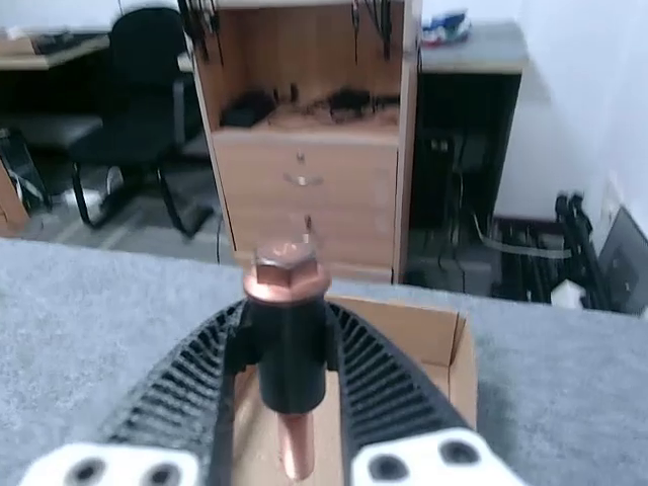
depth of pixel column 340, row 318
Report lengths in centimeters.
Roughly 11.9 cm.
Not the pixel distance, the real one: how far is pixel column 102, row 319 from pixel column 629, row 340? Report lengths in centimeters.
I'd say 51.5 cm.
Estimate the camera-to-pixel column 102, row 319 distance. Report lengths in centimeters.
Depth: 49.2 cm.
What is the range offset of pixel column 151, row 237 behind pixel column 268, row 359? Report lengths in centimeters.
About 157.4 cm.
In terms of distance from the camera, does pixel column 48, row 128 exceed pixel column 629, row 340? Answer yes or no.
Yes
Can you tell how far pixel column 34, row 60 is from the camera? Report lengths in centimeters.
Close to 178.7 cm.
